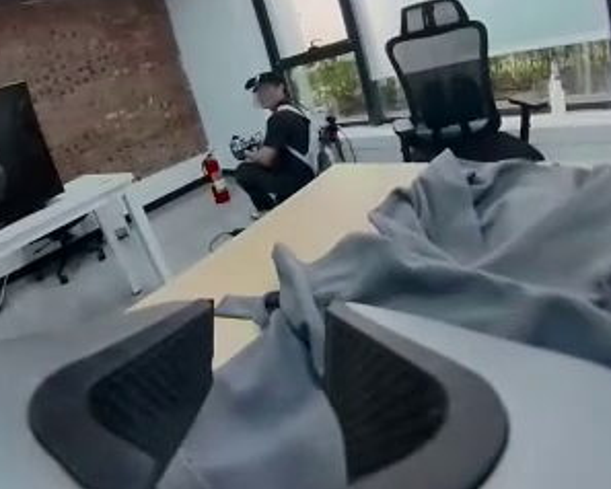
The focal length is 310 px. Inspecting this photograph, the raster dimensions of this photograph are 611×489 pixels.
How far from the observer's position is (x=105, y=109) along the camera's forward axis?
238.4cm

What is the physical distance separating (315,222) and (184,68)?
3.327 meters

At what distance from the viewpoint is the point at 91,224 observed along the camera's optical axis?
2.496m

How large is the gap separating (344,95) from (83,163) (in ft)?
8.117

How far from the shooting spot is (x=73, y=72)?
2045mm

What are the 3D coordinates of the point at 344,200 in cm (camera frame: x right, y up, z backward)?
(6.1, 6.7, -48.1)

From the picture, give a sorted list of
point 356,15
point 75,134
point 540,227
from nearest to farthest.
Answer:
1. point 540,227
2. point 356,15
3. point 75,134

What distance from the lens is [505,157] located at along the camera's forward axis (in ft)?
3.714

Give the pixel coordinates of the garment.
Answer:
(570, 229)

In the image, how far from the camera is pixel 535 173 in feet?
1.127

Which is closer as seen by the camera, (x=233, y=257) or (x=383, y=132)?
(x=233, y=257)

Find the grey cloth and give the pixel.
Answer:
[245, 457]

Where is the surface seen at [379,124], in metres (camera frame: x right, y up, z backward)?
(0.588, 0.899, -2.234)

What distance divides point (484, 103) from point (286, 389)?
159.8 centimetres

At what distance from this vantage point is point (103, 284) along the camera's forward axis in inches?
74.28

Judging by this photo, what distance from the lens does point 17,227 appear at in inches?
32.95

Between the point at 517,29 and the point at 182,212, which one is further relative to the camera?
the point at 182,212

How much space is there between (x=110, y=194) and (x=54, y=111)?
199.1cm

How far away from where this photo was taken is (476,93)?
1.296m
